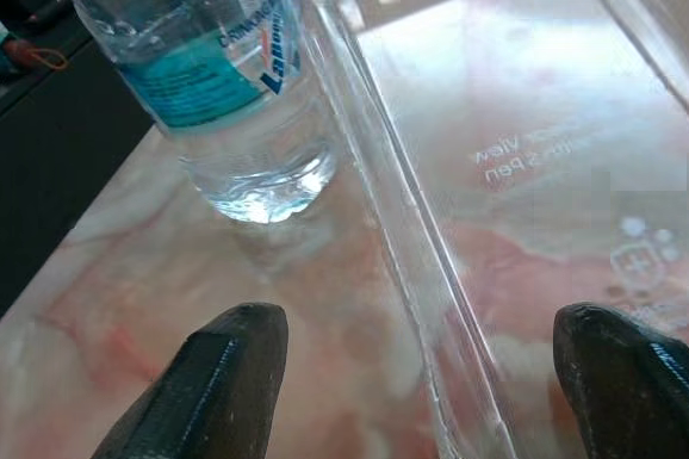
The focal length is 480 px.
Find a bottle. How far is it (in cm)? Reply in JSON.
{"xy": [216, 68], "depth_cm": 12.5}
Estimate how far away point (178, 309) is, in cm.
15.8
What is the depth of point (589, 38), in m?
0.187
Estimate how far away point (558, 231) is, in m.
0.138
